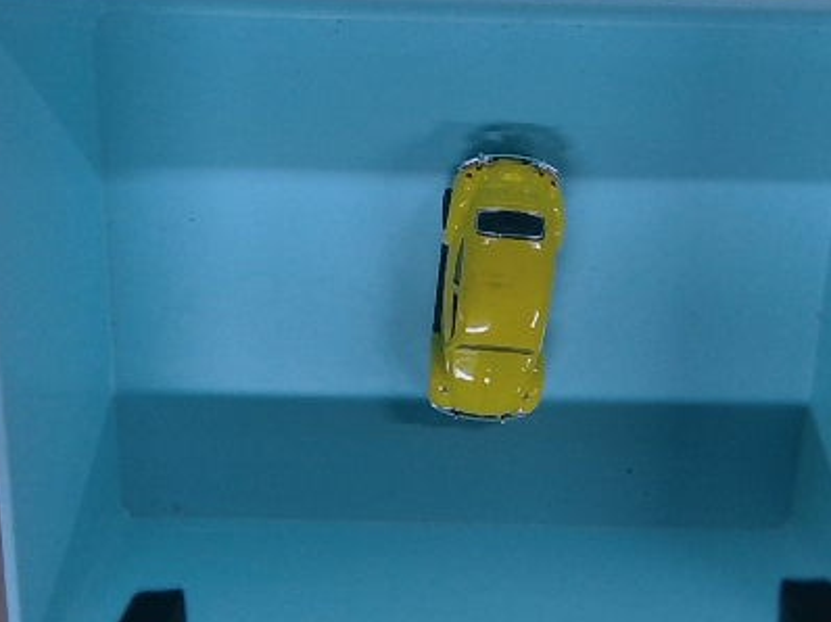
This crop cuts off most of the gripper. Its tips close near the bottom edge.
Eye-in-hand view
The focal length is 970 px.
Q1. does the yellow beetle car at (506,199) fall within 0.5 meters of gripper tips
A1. Yep.

